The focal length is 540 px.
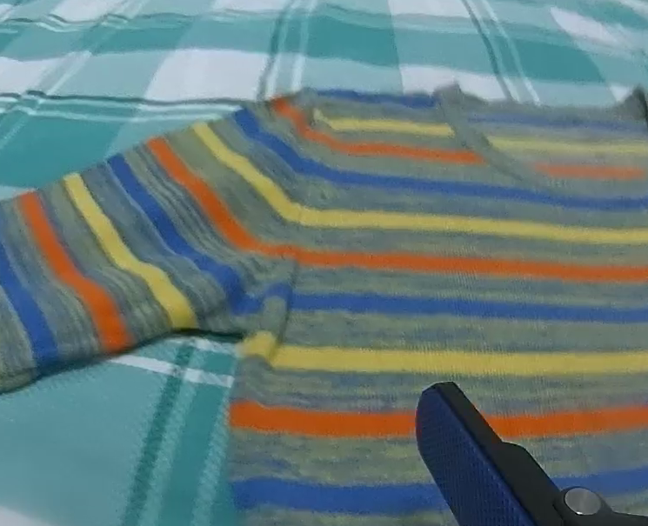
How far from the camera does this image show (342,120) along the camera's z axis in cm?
31.3

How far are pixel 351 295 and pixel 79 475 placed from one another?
0.125 m

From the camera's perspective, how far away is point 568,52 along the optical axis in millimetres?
409

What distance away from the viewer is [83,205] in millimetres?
246

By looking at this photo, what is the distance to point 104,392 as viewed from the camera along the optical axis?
0.581 feet

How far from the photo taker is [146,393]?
180mm

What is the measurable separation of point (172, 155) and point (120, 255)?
0.074 m

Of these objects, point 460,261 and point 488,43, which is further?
point 488,43

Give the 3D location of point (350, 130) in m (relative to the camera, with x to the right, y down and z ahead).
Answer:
(0.017, -0.076, 0.305)

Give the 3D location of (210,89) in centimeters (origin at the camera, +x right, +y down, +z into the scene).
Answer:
(-7.2, -11.4, 33.3)

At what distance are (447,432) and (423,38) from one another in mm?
375

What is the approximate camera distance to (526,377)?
0.193 m

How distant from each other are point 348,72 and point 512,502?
1.079 feet

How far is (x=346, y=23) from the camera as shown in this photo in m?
0.423

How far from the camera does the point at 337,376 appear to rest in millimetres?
191

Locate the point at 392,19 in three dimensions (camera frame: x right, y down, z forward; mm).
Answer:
(69, -210, 437)

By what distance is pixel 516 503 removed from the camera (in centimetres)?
8.0

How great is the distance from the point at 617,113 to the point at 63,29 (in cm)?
48.0

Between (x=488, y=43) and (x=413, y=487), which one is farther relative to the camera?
(x=488, y=43)

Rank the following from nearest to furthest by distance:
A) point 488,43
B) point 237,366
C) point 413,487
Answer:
point 413,487 → point 237,366 → point 488,43

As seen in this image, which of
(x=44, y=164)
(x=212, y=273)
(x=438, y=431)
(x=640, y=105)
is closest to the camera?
(x=438, y=431)

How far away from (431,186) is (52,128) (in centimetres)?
22.9

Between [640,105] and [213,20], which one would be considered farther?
[213,20]
